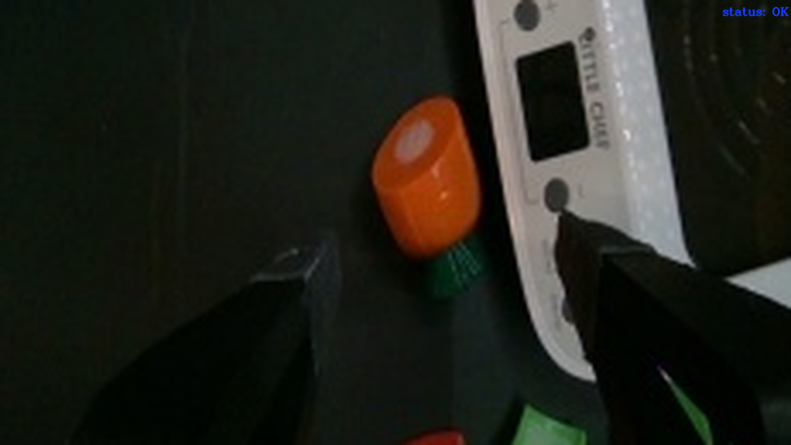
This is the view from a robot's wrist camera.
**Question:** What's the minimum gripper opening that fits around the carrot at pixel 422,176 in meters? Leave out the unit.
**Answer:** 0.034

